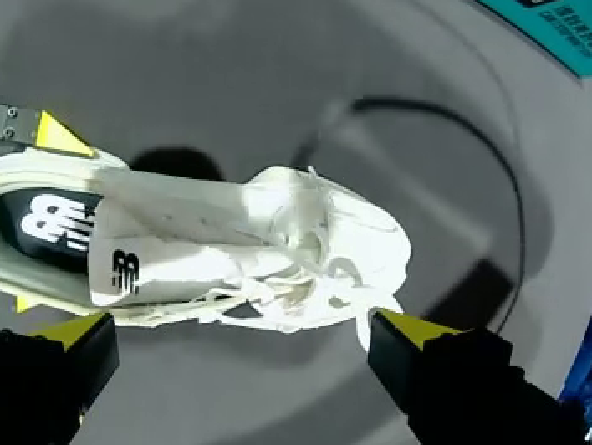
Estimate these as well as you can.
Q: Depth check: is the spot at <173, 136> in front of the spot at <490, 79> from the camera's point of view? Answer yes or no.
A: Yes.
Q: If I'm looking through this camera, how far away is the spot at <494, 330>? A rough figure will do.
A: 0.39 m.
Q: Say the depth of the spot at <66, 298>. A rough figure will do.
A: 0.15 m.
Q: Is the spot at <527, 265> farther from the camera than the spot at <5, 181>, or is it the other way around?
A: The spot at <527, 265>.
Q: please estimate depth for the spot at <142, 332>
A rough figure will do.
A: 0.24 m.
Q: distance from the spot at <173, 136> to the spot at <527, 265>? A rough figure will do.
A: 0.44 m.
